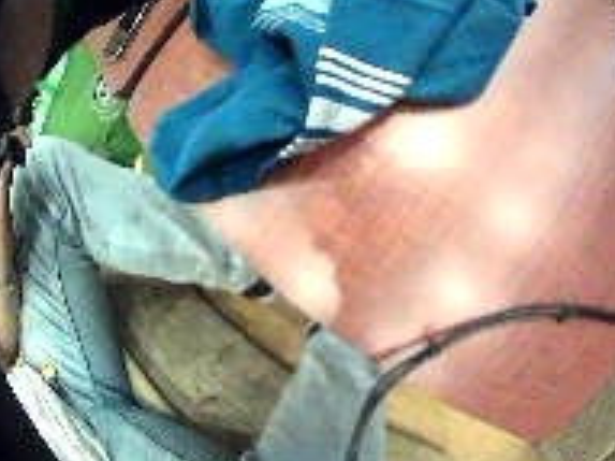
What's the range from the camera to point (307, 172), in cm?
18.7
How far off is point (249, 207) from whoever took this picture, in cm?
20.7
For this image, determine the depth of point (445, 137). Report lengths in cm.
15.3
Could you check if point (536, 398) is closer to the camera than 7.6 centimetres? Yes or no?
No
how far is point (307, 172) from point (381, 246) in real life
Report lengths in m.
0.074
